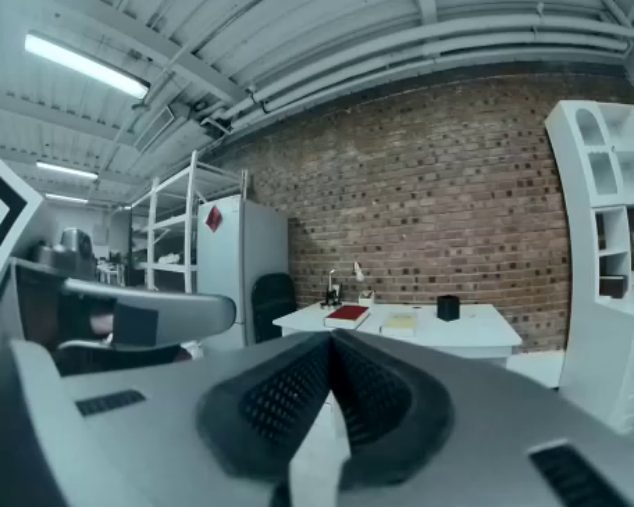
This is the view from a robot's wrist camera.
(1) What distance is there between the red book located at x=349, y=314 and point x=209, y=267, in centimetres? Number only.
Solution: 105
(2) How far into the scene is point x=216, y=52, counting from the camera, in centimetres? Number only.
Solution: 130
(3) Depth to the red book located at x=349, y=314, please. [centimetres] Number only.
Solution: 110
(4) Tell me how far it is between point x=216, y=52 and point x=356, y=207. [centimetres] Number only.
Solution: 192
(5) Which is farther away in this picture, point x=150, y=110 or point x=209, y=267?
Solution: point x=150, y=110
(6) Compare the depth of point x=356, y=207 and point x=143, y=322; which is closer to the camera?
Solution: point x=143, y=322
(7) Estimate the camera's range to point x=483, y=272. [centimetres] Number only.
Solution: 111
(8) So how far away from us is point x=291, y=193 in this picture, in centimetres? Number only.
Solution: 184
